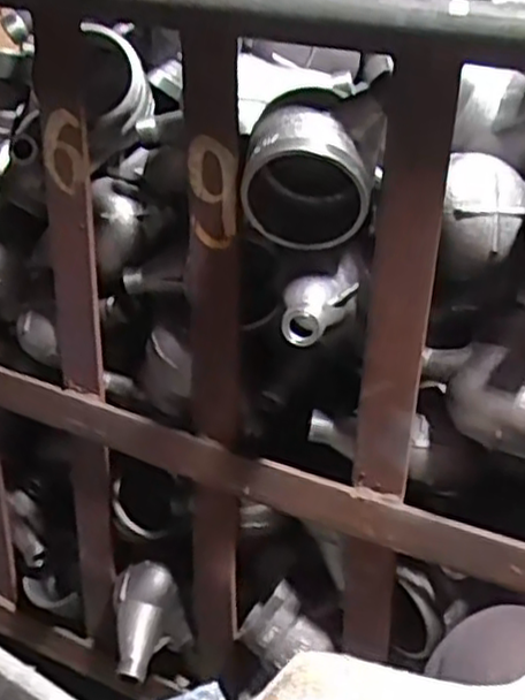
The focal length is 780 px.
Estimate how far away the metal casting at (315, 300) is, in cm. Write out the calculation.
Edges: (281, 331), (359, 265)
True span ~ 6.8 cm
Apparent span = sqrt((359 - 281)**2 + (331 - 265)**2) = 102 px
Depth = focal length * true span / apparent span = 780 * 6.8 / 102 = 52.0 cm
